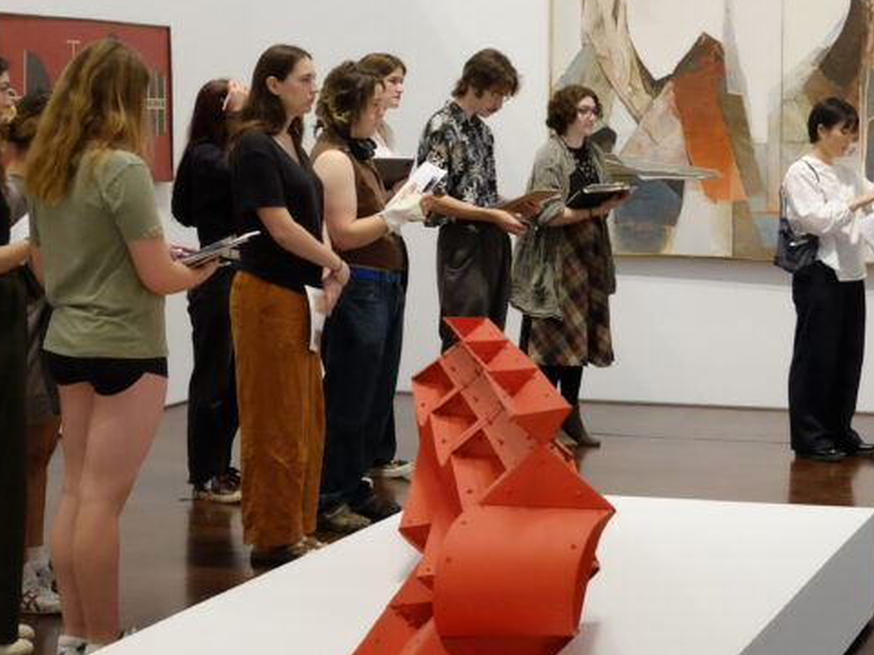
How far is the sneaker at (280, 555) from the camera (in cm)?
714.0
